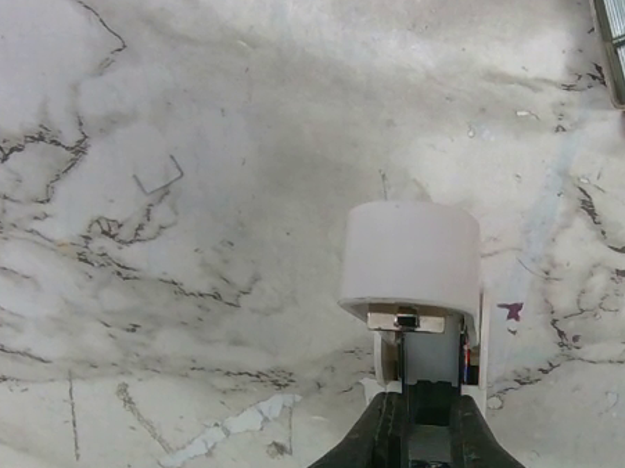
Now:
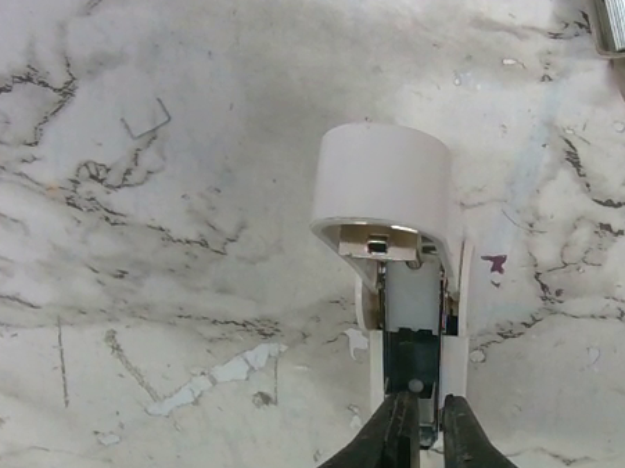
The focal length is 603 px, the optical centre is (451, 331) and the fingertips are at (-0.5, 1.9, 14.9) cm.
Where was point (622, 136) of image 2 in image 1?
out of view
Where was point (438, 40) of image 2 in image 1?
[451, 94]
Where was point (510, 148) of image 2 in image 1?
[525, 198]
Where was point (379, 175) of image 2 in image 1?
[408, 255]
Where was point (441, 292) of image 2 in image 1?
[461, 345]
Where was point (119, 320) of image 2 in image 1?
[131, 373]
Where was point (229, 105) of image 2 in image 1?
[242, 161]
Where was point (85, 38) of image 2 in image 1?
[97, 97]
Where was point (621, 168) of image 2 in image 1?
out of view
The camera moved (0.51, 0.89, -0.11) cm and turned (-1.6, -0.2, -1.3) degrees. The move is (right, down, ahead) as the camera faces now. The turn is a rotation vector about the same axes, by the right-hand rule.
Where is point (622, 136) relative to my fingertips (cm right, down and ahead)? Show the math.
In image 1: out of view, so can't triangulate
Estimated depth ≈ 14.8 cm
Right of the camera = (x − centre x) × depth ÷ focal length = (622 − 451) × 14.8 ÷ 603 = 4.2 cm
Down from the camera = (y − centre y) × depth ÷ focal length = (136 − 331) × 14.8 ÷ 603 = -4.8 cm
From the fingertips = (right, down, depth) − fingertips = (4.2, -4.8, 14.8) − (-0.5, 1.9, 14.9) = (4.7, -6.7, -0.1) cm
Between the fingers? no
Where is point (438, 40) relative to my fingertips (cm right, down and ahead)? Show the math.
In image 1: (451, 94)
Lens distortion: small
Corrected for the turn = (451, 94) rotated by (1.6, 0.2, 1.3) degrees = (459, 74)
Parallax in y = 74 − 40 = 34 px
Pixels from centre = 74 − 331 = -257 px
Depth = (focal length × move down − pixels from centre × move ahead) ÷ parallax = (603 × 0.89 − (-257) × (-0.11)) ÷ 34 = (536.67 − 28.27) ÷ 34 = 508.4 ÷ 34 = 15.0 cm
Right of the camera = (x − centre x) × depth ÷ focal length = (438 − 451) × 15.0 ÷ 603 = -0.3 cm
Down from the camera = (y − centre y) × depth ÷ focal length = (40 − 331) × 15.0 ÷ 603 = -7.2 cm
From the fingertips = (right, down, depth) − fingertips = (-0.3, -7.2, 15.0) − (-0.5, 1.9, 14.9) = (0.2, -9.1, 0.1) cm
Between the fingers? no
